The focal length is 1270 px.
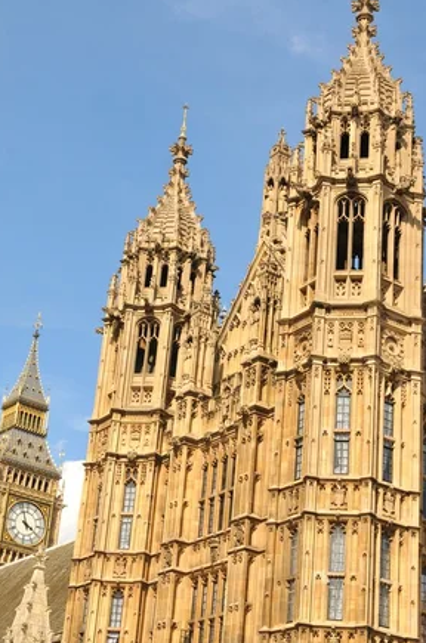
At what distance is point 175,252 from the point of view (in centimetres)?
5621

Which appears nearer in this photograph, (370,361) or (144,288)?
(370,361)

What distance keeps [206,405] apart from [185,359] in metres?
2.49

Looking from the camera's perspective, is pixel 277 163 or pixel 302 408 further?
pixel 277 163

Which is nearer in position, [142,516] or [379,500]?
[379,500]

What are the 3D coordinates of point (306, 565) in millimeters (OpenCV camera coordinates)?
(2890, 7511, 39097)

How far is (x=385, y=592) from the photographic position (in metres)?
39.2

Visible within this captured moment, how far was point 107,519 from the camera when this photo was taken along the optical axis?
50.5 meters

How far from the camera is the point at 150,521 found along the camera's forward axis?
5032 cm

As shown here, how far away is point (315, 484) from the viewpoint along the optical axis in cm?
4014

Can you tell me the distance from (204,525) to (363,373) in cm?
965

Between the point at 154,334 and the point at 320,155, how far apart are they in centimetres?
1281

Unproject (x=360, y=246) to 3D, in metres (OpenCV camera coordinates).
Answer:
(5.23, -2.68, 45.20)

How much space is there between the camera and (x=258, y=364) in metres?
45.6

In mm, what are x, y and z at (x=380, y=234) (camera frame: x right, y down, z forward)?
(5794, -3012, 43930)

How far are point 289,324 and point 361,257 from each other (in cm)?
350

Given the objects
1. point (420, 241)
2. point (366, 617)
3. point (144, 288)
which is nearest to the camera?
point (366, 617)

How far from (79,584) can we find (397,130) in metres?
21.7

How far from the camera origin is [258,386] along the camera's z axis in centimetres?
4512

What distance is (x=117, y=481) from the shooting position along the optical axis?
51141 mm

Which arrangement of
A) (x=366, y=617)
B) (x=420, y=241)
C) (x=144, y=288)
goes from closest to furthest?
(x=366, y=617), (x=420, y=241), (x=144, y=288)

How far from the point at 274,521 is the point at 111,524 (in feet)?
35.8

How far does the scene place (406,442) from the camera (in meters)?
41.4
